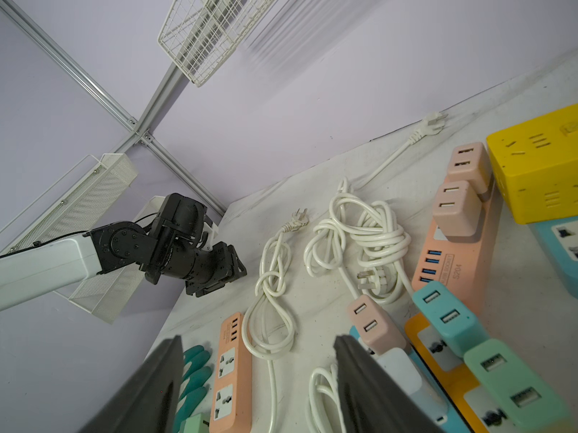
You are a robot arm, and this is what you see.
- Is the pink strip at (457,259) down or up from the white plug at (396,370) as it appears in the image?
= up
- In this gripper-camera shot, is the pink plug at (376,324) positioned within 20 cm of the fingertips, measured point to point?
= Yes.
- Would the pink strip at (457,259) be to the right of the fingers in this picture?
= Yes.
